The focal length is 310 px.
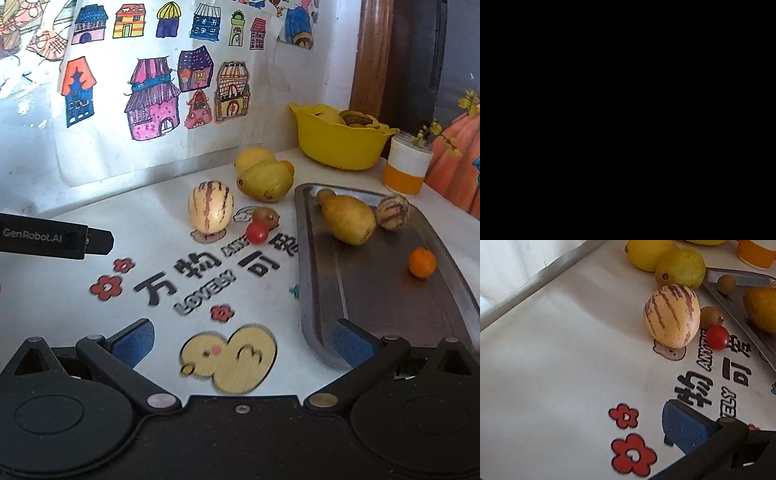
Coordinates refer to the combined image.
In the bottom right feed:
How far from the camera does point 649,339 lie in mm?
278

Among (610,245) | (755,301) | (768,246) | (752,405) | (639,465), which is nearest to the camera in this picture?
(639,465)

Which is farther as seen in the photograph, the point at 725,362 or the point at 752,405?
the point at 725,362

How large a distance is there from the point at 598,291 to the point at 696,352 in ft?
0.39

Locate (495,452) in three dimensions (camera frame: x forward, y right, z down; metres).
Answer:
(0.146, -0.068, 0.051)

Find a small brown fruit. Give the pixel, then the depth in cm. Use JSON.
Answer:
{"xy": [725, 284], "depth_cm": 38.7}

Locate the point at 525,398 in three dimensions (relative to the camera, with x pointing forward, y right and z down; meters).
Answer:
(0.182, -0.063, 0.025)

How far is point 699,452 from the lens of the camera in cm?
8.0

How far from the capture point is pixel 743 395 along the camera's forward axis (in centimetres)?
25.7

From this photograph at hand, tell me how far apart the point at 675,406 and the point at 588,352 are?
11.8 centimetres

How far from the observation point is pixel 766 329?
0.34 metres

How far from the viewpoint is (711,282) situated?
411 mm

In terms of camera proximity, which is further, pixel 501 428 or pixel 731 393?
pixel 731 393

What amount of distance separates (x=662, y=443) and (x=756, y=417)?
97mm

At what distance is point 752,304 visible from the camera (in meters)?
0.33

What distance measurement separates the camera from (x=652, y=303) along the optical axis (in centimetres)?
25.9

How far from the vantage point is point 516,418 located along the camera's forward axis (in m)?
0.17

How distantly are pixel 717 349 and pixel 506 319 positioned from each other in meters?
0.20
